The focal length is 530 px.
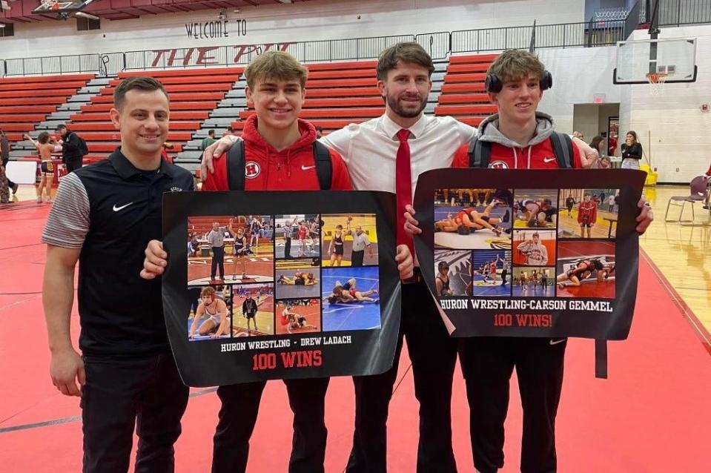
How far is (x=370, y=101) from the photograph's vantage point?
18.6 meters

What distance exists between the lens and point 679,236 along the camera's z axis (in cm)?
884

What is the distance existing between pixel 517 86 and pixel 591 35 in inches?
708

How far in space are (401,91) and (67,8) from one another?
2596 cm

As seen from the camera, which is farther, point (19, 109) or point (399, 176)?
point (19, 109)

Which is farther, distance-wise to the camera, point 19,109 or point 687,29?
point 19,109

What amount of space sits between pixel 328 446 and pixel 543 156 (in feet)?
5.99

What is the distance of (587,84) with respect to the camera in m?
17.3

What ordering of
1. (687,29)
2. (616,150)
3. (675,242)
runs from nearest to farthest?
1. (675,242)
2. (687,29)
3. (616,150)

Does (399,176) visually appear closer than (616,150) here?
Yes

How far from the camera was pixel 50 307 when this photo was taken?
183 cm

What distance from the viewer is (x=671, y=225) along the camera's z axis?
9.91m

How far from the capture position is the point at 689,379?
11.4ft

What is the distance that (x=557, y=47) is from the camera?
1775cm

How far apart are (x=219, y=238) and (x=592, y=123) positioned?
20301 millimetres

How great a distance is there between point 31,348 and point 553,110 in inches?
679

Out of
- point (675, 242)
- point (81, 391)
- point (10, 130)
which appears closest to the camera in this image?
point (81, 391)

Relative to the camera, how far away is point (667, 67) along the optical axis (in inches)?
543

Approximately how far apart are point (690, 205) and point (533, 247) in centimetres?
1304

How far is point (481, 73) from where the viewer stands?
18.2m

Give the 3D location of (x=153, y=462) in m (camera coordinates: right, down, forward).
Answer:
(-0.78, 0.87, 2.04)

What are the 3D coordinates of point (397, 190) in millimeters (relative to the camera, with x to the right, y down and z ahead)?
(178, -195, 2258)

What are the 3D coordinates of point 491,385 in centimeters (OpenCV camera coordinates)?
(54, 59, 210)
